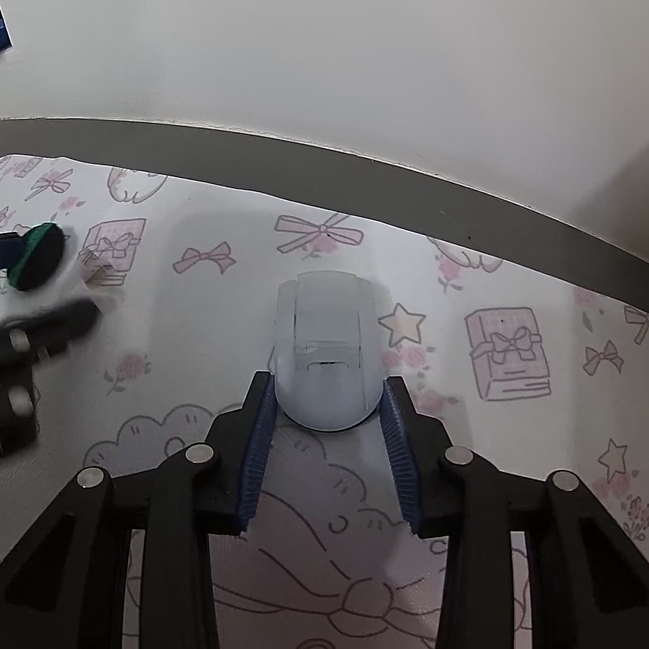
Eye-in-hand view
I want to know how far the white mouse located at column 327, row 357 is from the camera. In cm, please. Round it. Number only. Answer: 12
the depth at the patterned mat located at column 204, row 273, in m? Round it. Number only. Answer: 0.16
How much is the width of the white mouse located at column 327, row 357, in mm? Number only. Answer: 38
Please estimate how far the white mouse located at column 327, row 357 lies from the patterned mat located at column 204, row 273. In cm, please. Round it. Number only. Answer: 7
